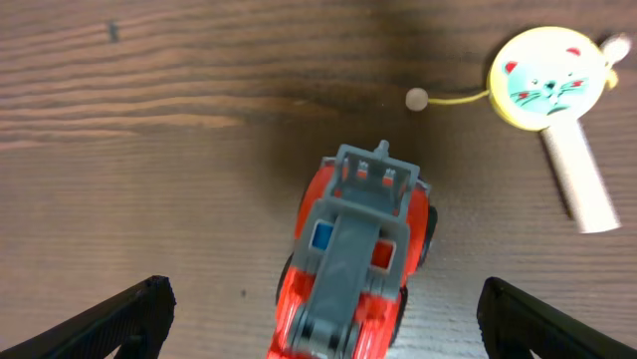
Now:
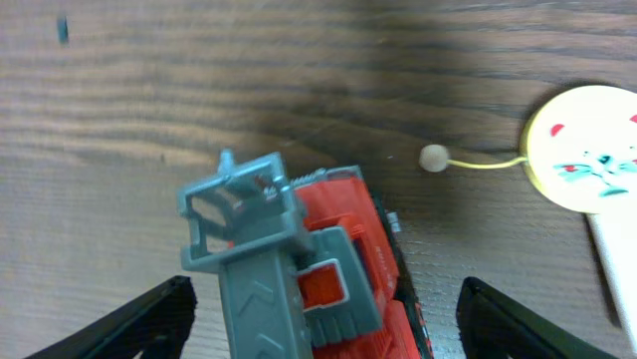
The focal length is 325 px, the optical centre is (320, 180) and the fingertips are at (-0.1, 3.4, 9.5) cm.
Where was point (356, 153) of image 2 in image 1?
[356, 103]
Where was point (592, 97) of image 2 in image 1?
[538, 37]
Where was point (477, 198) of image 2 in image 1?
[453, 129]
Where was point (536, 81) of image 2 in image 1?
[494, 30]
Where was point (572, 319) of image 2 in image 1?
[535, 217]
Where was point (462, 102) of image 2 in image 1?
[436, 54]
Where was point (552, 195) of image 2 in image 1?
[511, 119]
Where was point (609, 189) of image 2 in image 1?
[554, 108]
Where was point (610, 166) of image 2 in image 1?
[555, 89]
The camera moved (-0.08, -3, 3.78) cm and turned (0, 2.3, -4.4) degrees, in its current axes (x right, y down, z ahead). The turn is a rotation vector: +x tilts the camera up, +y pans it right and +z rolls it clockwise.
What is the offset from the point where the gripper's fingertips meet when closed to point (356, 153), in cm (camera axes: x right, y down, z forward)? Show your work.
Match in image 1: (356, 103)
Lens distortion: small
Without the rotation = (356, 103) rotated by (0, -2.3, 4.4) degrees = (349, 106)
Shift in y = 106 − 153 = -47 px
Pixels from centre = 106 − 180 = -74 px
Depth = (focal length × move down − pixels from centre × move ahead) ÷ shift = (325 × (-3) − (-74) × 3.78) ÷ (-47) = (-975 − (-279.72)) ÷ (-47) = -695.28 ÷ (-47) = 14.8 cm
Right of the camera = (x − centre x) × depth ÷ focal length = (356 − 320) × 14.8 ÷ 325 = 1.6 cm
Down from the camera = (y − centre y) × depth ÷ focal length = (153 − 180) × 14.8 ÷ 325 = -1.2 cm
Offset = (right, down, depth) − fingertips = (1.6, -1.2, 14.8) − (-0.1, 3.4, 9.5) = (1.7, -4.6, 5.3) cm
If I closed now, would that point be between the fingertips? no
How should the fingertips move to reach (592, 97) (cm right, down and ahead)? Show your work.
Match in image 1: (538, 37)
Lens distortion: small
Without the rotation = (538, 37) rotated by (0, -2.3, 4.4) degrees = (530, 57)
Shift in x = 530 − 592 = -62 px
Pixels from centre = 530 − 320 = 210 px
Depth = (focal length × move right − pixels from centre × move ahead) ÷ shift = (325 × (-0.08) − 210 × 3.78) ÷ (-62) = (-26 − 793.8) ÷ (-62) = -819.8 ÷ (-62) = 13.2 cm
Right of the camera ≈ 11.2 cm
Down from the camera ≈ -3.5 cm
Offset = (right, down, depth) − fingertips = (11.2, -3.5, 13.2) − (-0.1, 3.4, 9.5) = (11.3, -6.9, 3.7) cm
If I closed now, would that point be between the fingertips? no
